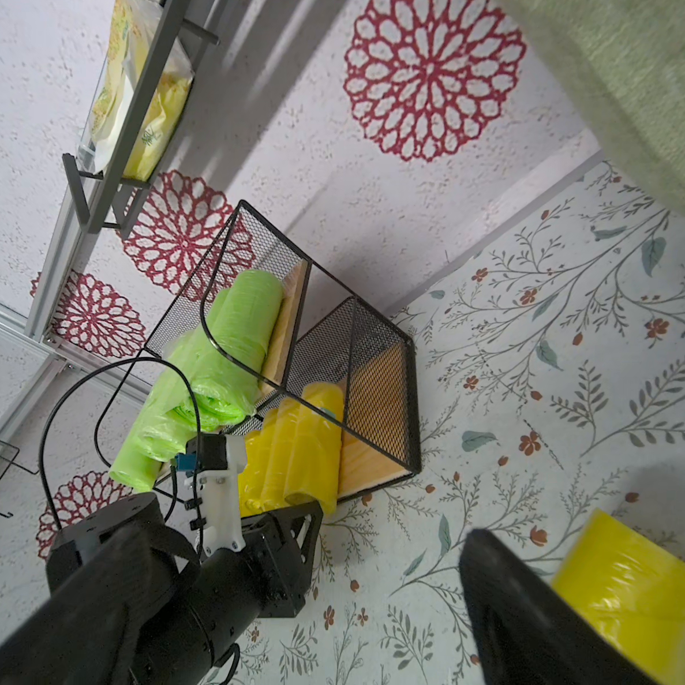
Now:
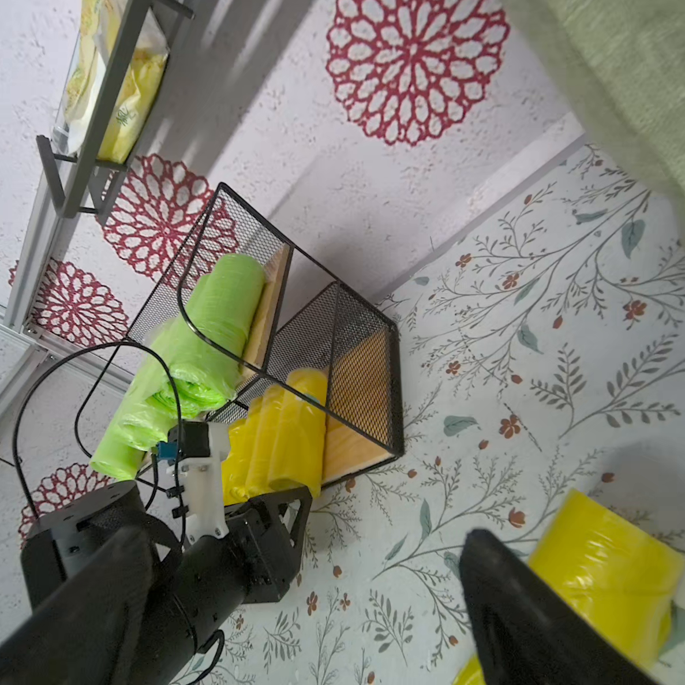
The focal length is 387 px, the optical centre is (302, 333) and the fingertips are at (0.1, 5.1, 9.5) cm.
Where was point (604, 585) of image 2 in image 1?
[631, 608]
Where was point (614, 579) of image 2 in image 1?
[641, 602]
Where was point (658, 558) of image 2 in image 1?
out of view
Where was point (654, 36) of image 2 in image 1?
[678, 70]
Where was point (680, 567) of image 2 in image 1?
out of view
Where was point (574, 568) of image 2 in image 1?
[600, 590]
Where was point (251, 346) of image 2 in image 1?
[270, 362]
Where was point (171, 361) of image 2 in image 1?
[192, 376]
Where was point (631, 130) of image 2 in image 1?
[654, 156]
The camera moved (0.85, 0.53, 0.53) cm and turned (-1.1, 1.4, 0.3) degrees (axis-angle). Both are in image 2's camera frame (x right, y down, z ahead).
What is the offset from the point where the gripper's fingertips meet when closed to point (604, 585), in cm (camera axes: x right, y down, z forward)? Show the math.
Match in image 1: (631, 608)
Lens distortion: small
Without the rotation = (631, 608) rotated by (1.1, -1.4, -0.3) degrees = (612, 590)
Shift in x = 612 - 604 = 8 px, too small to triangulate
Estimated depth ~ 17.2 cm
Right of the camera ~ 13.4 cm
Down from the camera ~ 10.5 cm
From the fingertips = (right, down, depth) - fingertips = (13.4, 10.5, 17.2) - (0.1, 5.1, 9.5) = (13.3, 5.4, 7.7) cm
Between the fingers? no
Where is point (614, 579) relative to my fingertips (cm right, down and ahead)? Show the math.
Match in image 1: (641, 602)
Lens distortion: small
Without the rotation = (641, 602) rotated by (1.1, -1.4, -0.3) degrees = (622, 584)
Shift in x = 622 - 614 = 8 px, too small to triangulate
Estimated depth ~ 17.1 cm
Right of the camera ~ 13.8 cm
Down from the camera ~ 10.2 cm
From the fingertips = (right, down, depth) - fingertips = (13.8, 10.2, 17.1) - (0.1, 5.1, 9.5) = (13.7, 5.1, 7.6) cm
Between the fingers? no
